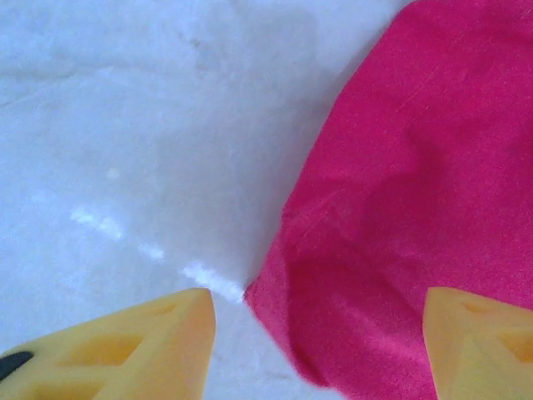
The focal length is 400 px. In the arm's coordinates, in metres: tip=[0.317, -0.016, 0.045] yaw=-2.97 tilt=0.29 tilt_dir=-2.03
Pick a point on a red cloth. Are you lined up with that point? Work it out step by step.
Red cloth: pixel (475, 165)
Going straight down, the gripper lands at: (303, 258)
Gap right in the image: about 0.052 m
Gap up in the image: about 0.026 m
Image right, in the arm's axes = (cos(yaw), sin(yaw)) = (cos(-2.97), sin(-2.97)) = (-0.985, -0.171)
Image up, in the arm's axes = (-sin(yaw), cos(yaw)) = (0.171, -0.985)
Move = gap right * image right + gap up * image up = 0.052 * (-0.985, -0.171) + 0.026 * (0.171, -0.985) = (-0.047, -0.035) m
Goal = tip + move = (0.317, -0.016) + (-0.047, -0.035) = (0.270, -0.051) m
Length of the move = sqrt((-0.047)^2 + (-0.035)^2) = 0.059 m
Lined up (within 0.02 m)? 0.059 >= 0.02, so no
